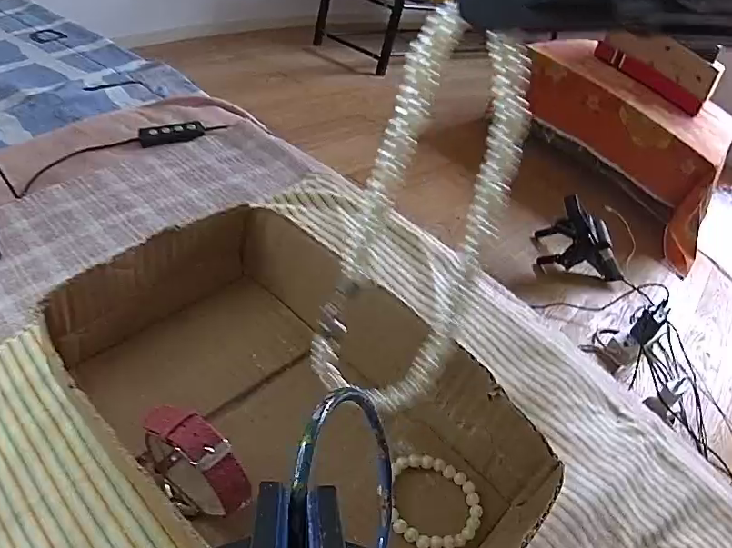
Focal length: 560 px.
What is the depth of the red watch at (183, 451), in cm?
26.3
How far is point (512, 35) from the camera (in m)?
0.12
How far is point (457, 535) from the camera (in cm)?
28.6
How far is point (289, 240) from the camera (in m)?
0.36
